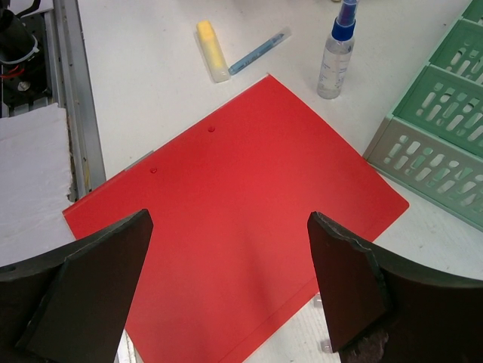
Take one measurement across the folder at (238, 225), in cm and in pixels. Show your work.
True size ≈ 24.3 cm
Opposite edges: (178, 136), (296, 311)
Size in the image = √((296 - 178)² + (311 - 136)²) = 211 px
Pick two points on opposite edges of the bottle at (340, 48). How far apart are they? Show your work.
True size ≈ 3.1 cm
Opposite edges: (325, 45), (352, 52)
Size in the image = √((352 - 325)² + (52 - 45)²) = 28 px
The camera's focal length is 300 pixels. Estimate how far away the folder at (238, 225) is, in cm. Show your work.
Distance = focal length · true size / size in the image = 300 · 24.3 / 211 = 34.5 cm
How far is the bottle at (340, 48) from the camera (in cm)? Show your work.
Distance = focal length · true size / size in the image = 300 · 3.1 / 28 = 33.2 cm
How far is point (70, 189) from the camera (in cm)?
37.4
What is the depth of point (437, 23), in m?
0.438
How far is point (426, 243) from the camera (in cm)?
30.9
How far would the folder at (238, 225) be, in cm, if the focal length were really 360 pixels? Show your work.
Distance = focal length · true size / size in the image = 360 · 24.3 / 211 = 41.5 cm
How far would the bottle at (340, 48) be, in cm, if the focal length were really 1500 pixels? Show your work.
Distance = focal length · true size / size in the image = 1500 · 3.1 / 28 = 166.1 cm
